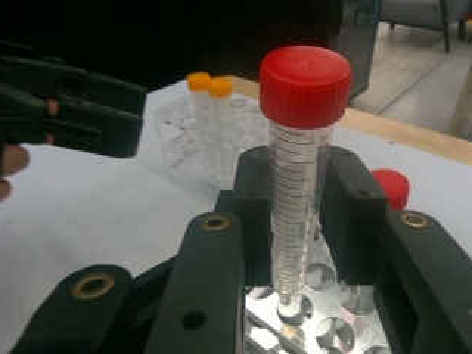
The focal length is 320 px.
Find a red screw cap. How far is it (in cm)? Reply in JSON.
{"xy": [304, 71], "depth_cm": 6.1}
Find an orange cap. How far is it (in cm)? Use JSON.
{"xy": [198, 78], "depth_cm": 28.5}
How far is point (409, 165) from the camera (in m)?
0.380
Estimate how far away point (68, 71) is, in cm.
20.5
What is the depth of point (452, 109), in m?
2.032
